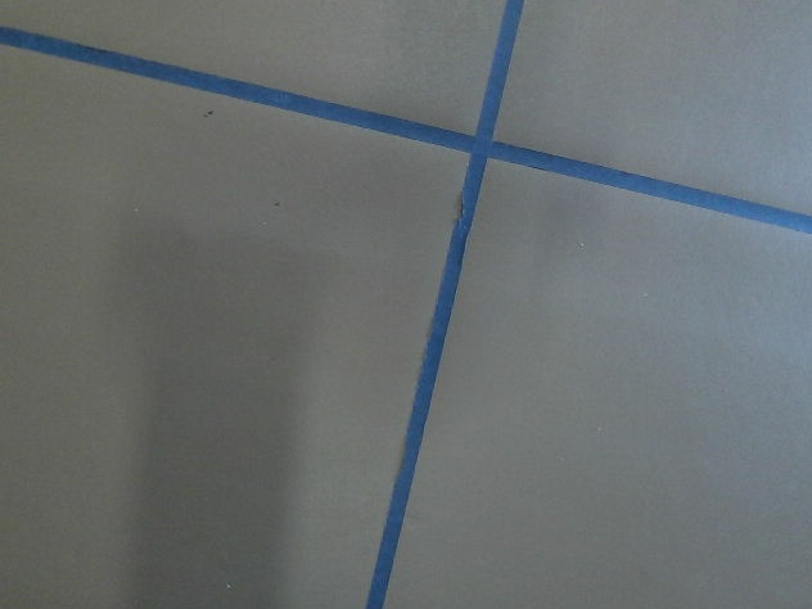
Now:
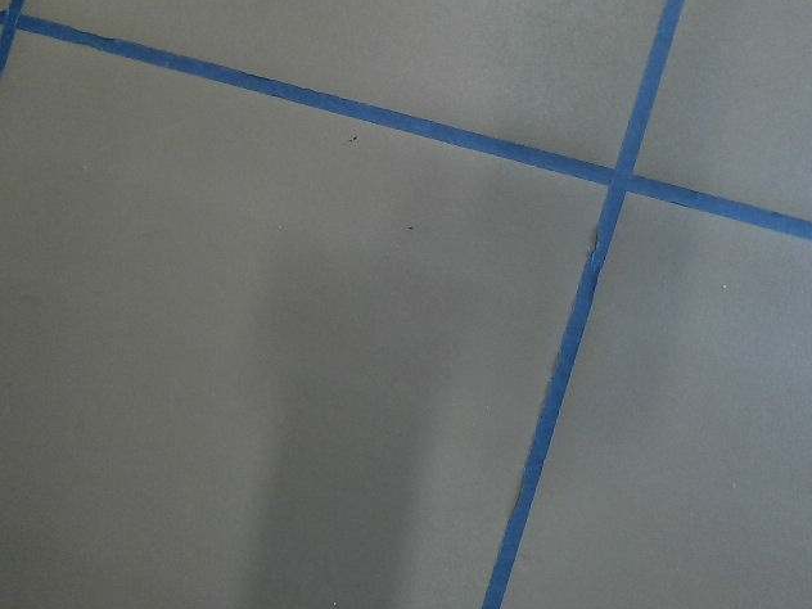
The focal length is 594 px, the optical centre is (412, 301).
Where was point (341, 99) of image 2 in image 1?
[191, 71]
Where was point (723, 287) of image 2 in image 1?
[581, 245]
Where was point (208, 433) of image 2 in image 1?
[79, 432]
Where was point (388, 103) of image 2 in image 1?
[243, 74]
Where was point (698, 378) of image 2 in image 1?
[562, 333]
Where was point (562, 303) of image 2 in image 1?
[432, 271]
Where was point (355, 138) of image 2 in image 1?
[210, 112]
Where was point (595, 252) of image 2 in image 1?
[461, 219]
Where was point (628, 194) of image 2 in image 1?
[490, 161]
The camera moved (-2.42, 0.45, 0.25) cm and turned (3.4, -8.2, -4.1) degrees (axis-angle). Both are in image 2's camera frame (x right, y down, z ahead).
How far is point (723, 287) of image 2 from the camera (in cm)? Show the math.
Same point in image 1: (581, 245)
Lens distortion: small
Corrected for the turn = (581, 245) rotated by (-3.4, 8.2, 4.1) degrees = (679, 294)
Shift in x = 679 - 723 = -44 px
Pixels from centre = 679 - 412 = 267 px
Depth = (focal length * move right - pixels from centre * move ahead) / shift = (594 * (-2.42) - 267 * 0.25) / (-44) = (-1437.48 - 66.75) / (-44) = -1504.23 / (-44) = 34.2 cm
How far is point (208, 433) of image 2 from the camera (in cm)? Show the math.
Same point in image 1: (79, 432)
Lens distortion: small
Corrected for the turn = (79, 432) rotated by (-3.4, 8.2, 4.1) degrees = (171, 439)
Shift in x = 171 - 208 = -37 px
Pixels from centre = 171 - 412 = -241 px
Depth = (focal length * move right - pixels from centre * move ahead) / shift = (594 * (-2.42) - (-241) * 0.25) / (-37) = (-1437.48 - (-60.25)) / (-37) = -1377.23 / (-37) = 37.2 cm
